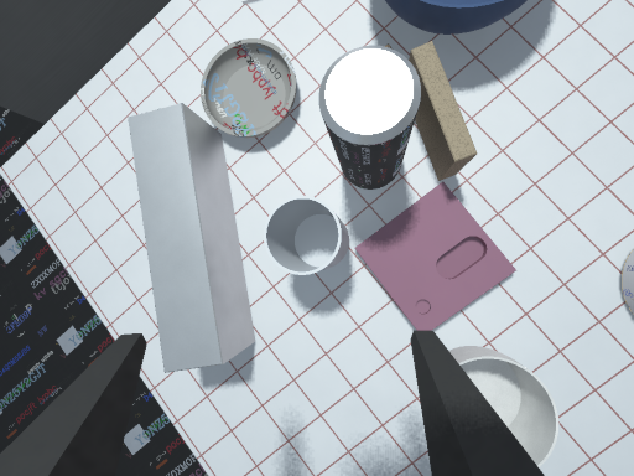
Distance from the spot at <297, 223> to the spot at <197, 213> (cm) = 8.7 cm
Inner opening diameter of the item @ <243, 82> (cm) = 8.0 cm
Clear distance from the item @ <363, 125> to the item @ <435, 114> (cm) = 2.0 cm
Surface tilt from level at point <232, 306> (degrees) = 90°
